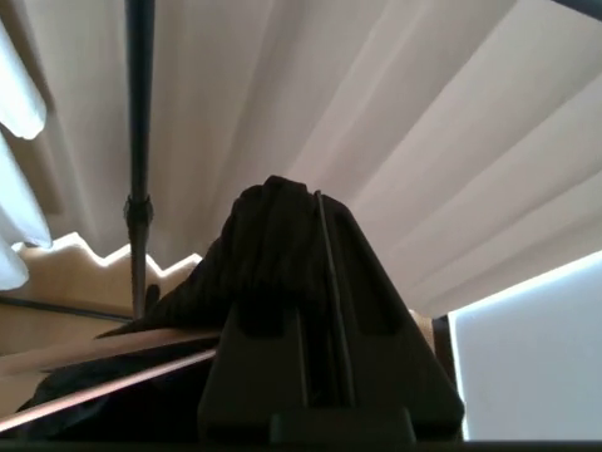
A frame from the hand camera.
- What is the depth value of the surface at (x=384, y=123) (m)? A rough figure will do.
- Roughly 0.69 metres from the viewpoint.
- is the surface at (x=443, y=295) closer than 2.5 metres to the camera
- Yes
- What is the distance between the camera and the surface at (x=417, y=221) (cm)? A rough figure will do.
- Around 96 centimetres.
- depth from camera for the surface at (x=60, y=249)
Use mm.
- 1201 millimetres from the camera.
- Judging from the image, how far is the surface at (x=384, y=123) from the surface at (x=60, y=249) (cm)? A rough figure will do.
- Roughly 104 centimetres in a straight line.
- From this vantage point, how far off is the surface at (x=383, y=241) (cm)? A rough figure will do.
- It's roughly 105 centimetres from the lens.
